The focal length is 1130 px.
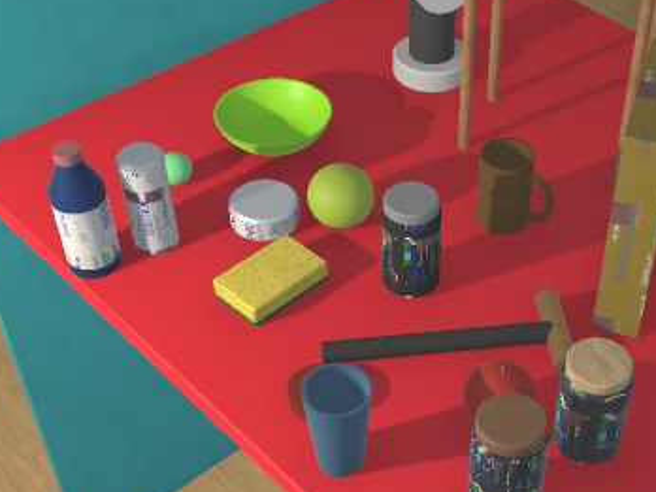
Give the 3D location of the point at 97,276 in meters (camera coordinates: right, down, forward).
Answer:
(-0.267, 0.036, 1.375)

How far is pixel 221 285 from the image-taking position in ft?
4.33

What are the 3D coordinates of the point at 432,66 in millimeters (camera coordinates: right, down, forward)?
(150, -255, 1621)

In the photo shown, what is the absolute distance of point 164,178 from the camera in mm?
1343

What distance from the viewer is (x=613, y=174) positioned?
1455mm

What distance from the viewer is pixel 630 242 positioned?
117.5cm

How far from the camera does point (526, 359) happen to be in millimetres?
1247

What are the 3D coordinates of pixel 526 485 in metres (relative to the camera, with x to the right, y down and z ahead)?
(0.186, 0.225, 1.040)

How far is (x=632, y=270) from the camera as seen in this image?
1199 millimetres

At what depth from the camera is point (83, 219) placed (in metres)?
1.32

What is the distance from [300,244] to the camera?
1364 mm

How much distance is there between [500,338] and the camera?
1.25 metres
